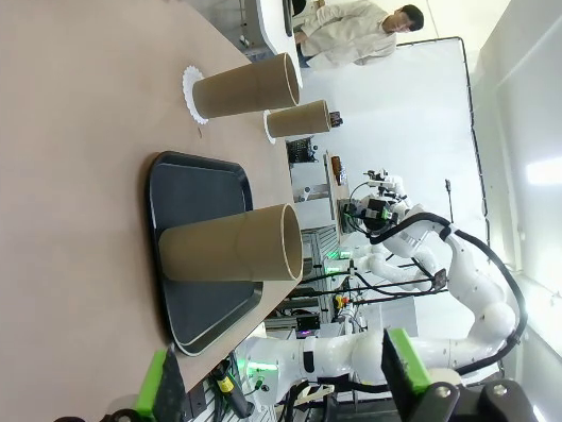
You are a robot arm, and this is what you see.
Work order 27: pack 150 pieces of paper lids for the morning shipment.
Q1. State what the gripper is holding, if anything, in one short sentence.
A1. The gripper is not holding anything.

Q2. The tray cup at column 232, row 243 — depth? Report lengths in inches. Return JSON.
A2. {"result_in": 15.6}

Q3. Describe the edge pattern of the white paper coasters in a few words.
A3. scalloped, like a doily

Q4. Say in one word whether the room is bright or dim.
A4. bright

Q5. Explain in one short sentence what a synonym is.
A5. A synonym is a word that means the same or nearly the same as another word.

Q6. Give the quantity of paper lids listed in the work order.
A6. 150 pieces

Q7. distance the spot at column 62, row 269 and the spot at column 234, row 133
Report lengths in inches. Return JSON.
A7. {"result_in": 20.7}

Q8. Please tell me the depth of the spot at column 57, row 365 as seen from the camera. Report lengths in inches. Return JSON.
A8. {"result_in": 10.3}

